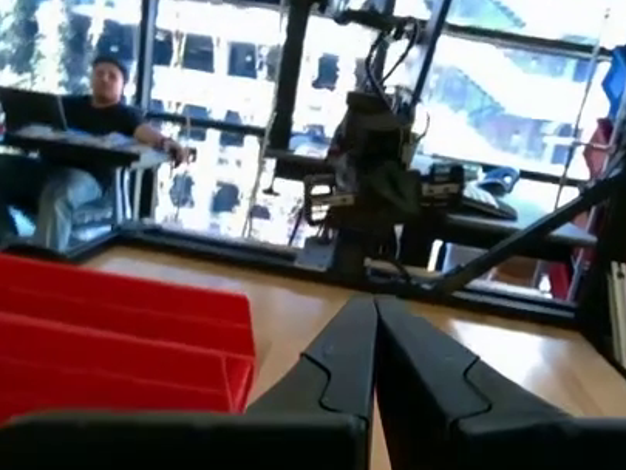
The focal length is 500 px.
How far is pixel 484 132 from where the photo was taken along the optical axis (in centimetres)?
295.1

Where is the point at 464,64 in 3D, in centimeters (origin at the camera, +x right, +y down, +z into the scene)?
(88.0, -99.3, 289.2)

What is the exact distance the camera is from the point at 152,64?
123.83 inches

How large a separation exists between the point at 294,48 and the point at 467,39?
7.014 ft

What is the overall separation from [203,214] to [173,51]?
3.386 ft

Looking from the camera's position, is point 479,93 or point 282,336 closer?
point 282,336

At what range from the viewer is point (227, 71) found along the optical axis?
3104 millimetres

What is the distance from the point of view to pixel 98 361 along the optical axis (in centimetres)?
32.3

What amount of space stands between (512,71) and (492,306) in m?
2.536

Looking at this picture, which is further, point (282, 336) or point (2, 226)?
point (2, 226)

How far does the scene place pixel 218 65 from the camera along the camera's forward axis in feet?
10.190

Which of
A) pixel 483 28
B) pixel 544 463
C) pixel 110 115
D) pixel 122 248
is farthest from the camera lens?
pixel 483 28

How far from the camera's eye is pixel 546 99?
2880 mm

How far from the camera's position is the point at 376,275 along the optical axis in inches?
30.85

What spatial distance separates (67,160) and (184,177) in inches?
31.72

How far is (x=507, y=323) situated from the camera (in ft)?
2.328

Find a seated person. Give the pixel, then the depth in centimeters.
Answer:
[87, 122], 255.5 centimeters

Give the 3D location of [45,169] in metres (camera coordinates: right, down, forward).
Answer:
(-1.365, -0.335, 2.539)
